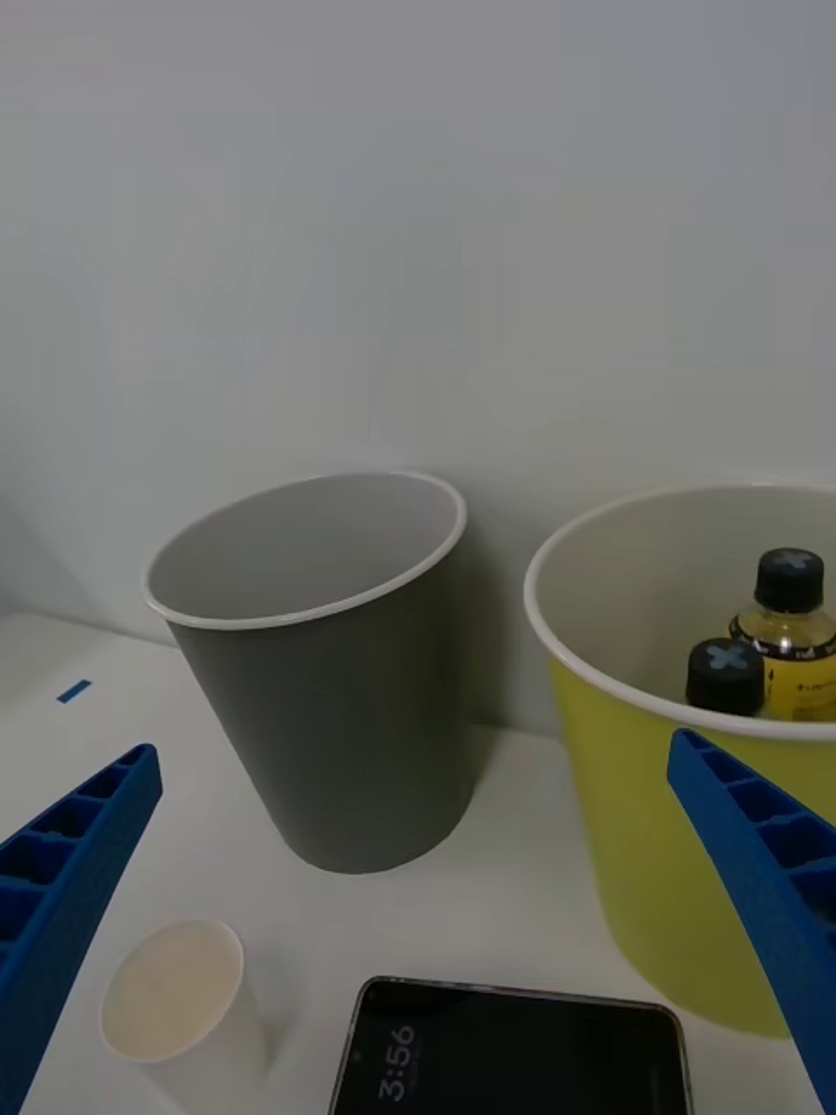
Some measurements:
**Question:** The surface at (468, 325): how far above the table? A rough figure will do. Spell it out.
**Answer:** Thirteen inches.

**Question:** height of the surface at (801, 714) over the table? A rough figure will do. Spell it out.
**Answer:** Six inches.

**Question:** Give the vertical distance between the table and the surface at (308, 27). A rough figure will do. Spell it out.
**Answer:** Twenty inches.

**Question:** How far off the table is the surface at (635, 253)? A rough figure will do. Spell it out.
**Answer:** Fourteen inches.

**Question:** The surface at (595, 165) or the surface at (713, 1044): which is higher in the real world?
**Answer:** The surface at (595, 165).

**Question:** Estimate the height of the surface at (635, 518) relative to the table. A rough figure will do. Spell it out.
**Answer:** Nine inches.

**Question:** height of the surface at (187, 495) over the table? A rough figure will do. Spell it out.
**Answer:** Eight inches.

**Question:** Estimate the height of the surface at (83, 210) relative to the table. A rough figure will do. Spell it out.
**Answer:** Seventeen inches.

